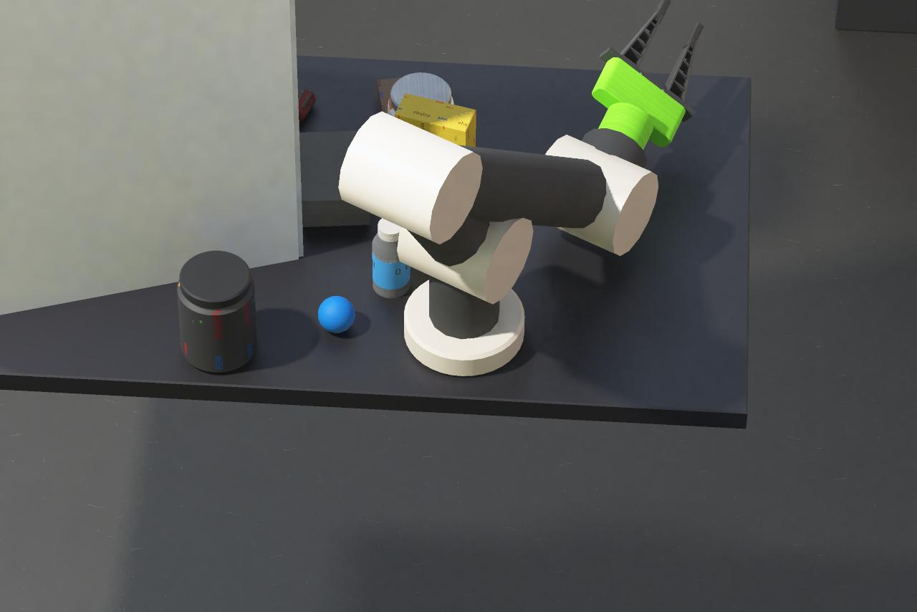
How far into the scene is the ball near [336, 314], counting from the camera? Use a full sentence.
The camera is separated from the ball near [336, 314] by 4.13 metres.

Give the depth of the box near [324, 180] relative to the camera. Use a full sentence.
The distance from the camera to the box near [324, 180] is 4.27 metres.

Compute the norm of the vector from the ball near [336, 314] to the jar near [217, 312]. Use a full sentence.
Going straight from the ball near [336, 314] to the jar near [217, 312] covers 0.16 metres.

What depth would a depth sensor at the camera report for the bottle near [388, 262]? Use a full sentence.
Relative to the camera, the bottle near [388, 262] sits at a depth of 4.15 metres.

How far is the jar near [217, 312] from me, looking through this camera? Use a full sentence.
The camera sees the jar near [217, 312] at a depth of 4.04 metres.

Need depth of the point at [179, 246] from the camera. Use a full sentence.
The point at [179, 246] lies at roughly 4.17 metres from the camera.

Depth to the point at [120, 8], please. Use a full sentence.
Along the camera's viewing axis, the point at [120, 8] is 3.88 metres out.

